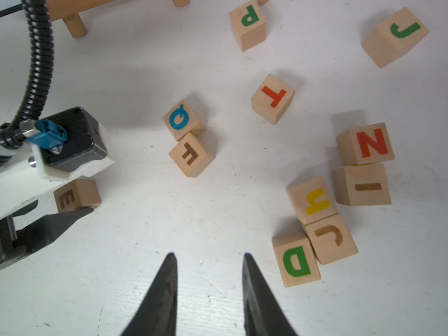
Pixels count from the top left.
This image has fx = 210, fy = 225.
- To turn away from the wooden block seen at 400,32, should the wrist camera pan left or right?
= left
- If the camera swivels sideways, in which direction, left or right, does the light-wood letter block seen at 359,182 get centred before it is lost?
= right
